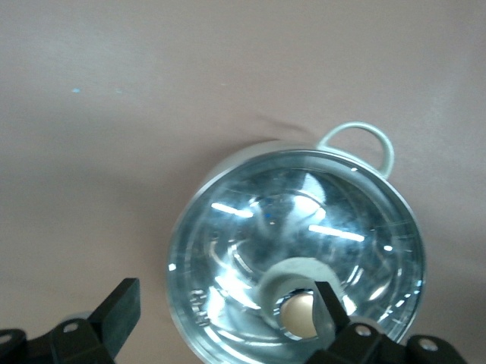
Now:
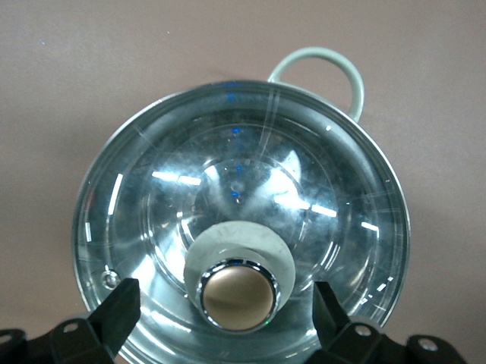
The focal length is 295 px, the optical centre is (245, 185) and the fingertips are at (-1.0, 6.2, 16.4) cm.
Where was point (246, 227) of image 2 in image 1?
[307, 262]
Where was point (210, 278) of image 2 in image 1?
[285, 303]
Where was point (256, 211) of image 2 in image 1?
[293, 236]
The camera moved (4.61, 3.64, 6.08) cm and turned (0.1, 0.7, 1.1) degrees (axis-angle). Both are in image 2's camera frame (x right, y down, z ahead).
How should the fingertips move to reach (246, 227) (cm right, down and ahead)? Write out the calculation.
Match in image 1: (307, 262)
Lens distortion: small
Corrected for the turn = (307, 262) rotated by (-0.1, -0.7, -1.1) degrees = (305, 261)
Parallax in x = 305 − 246 = 59 px
Pixels from centre = 305 − 245 = 60 px
Depth = (focal length × move right − pixels from centre × move ahead) / parallax = (295 × 4.61 − 60 × 6.08) / 59 = (1359.95 − 364.8) / 59 = 995.15 / 59 = 16.9 cm
Right of the camera = (x − centre x) × depth / focal length = (246 − 245) × 16.9 / 295 = 0.1 cm
Down from the camera = (y − centre y) × depth / focal length = (227 − 185) × 16.9 / 295 = 2.4 cm
From the fingertips = (right, down, depth) − fingertips = (0.1, 2.4, 16.9) − (-1.0, 6.2, 16.4) = (1.1, -3.8, 0.5) cm
If I closed now, would that point be between the fingertips? no
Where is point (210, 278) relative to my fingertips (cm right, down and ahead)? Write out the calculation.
Match in image 1: (285, 303)
Lens distortion: small
Corrected for the turn = (285, 303) rotated by (-0.1, -0.7, -1.1) degrees = (284, 303)
Parallax in x = 284 − 210 = 74 px
Pixels from centre = 284 − 245 = 39 px
Depth = (focal length × move right − pixels from centre × move ahead) / parallax = (295 × 4.61 − 39 × 6.08) / 74 = (1359.95 − 237.12) / 74 = 1122.83 / 74 = 15.2 cm
Right of the camera = (x − centre x) × depth / focal length = (210 − 245) × 15.2 / 295 = -1.8 cm
Down from the camera = (y − centre y) × depth / focal length = (278 − 185) × 15.2 / 295 = 4.8 cm
From the fingertips = (right, down, depth) − fingertips = (-1.8, 4.8, 15.2) − (-1.0, 6.2, 16.4) = (-0.8, -1.4, -1.2) cm
If I closed now, would that point be between the fingertips? maybe
